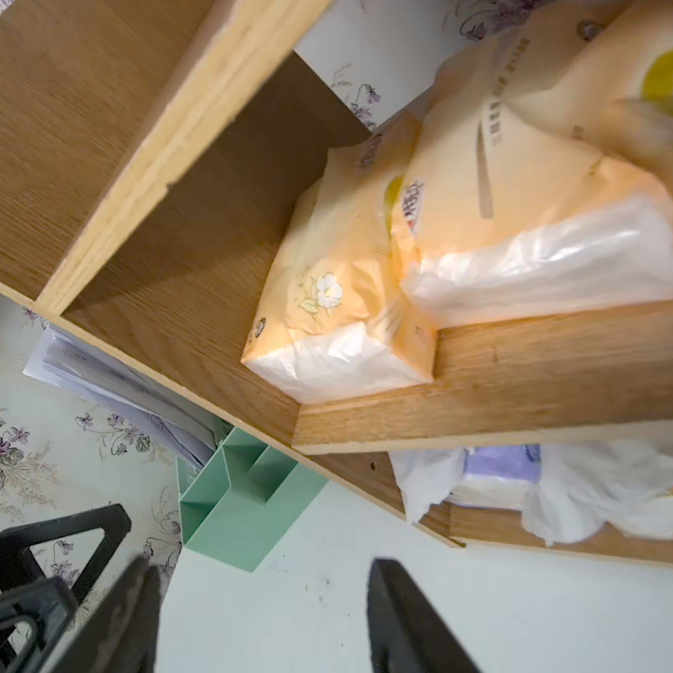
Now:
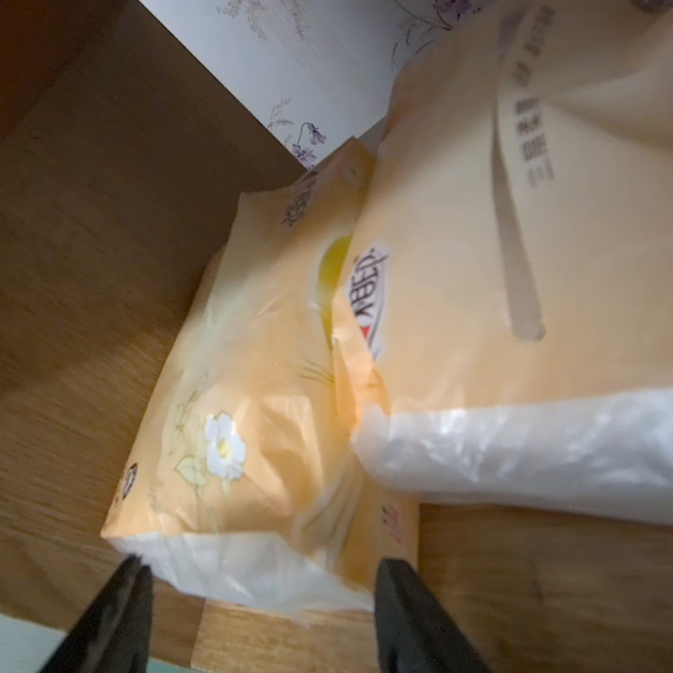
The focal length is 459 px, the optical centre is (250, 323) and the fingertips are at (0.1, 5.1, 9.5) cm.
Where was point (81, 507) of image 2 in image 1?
[228, 345]
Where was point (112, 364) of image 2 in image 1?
[240, 262]
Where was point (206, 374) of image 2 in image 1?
[314, 256]
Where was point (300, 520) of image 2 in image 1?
[373, 320]
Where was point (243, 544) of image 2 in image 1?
[342, 334]
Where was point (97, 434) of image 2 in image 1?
[234, 304]
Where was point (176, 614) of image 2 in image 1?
[283, 417]
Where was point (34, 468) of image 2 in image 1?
[203, 319]
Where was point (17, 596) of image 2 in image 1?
[200, 386]
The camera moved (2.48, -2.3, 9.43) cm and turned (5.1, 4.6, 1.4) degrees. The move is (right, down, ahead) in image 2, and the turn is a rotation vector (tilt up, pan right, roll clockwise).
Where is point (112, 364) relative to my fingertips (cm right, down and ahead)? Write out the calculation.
Same point in image 1: (240, 262)
Lens distortion: small
Corrected for the turn = (240, 262) rotated by (-5.1, -4.6, -1.4) degrees = (202, 304)
Parallax in x = 202 - 112 = 90 px
Pixels from centre = 202 - 250 = -48 px
Depth = (focal length · move right - pixels from centre · move ahead) / parallax = (459 · 2.48 - (-48) · 9.43) / 90 = (1138.32 - (-452.64)) / 90 = 1590.96 / 90 = 17.7 cm
Right of the camera = (x - centre x) · depth / focal length = (112 - 250) · 17.7 / 459 = -5.3 cm
Down from the camera = (y - centre y) · depth / focal length = (364 - 323) · 17.7 / 459 = 1.6 cm
Offset = (right, down, depth) - fingertips = (-5.3, 1.6, 17.7) - (0.1, 5.1, 9.5) = (-5.4, -3.5, 8.2) cm
Between the fingers? no
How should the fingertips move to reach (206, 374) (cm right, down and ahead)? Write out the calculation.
Same point in image 1: (314, 256)
Lens distortion: small, but non-square pixels can throw off triangulation
Depth by eye ≈ 12.1 cm
Right of the camera = (x - centre x) · depth / focal length = (206 - 250) · 12.1 / 459 = -1.2 cm
Down from the camera = (y - centre y) · depth / focal length = (374 - 323) · 12.1 / 459 = 1.3 cm
Offset = (right, down, depth) - fingertips = (-1.2, 1.3, 12.1) - (0.1, 5.1, 9.5) = (-1.3, -3.8, 2.6) cm
Between the fingers? no
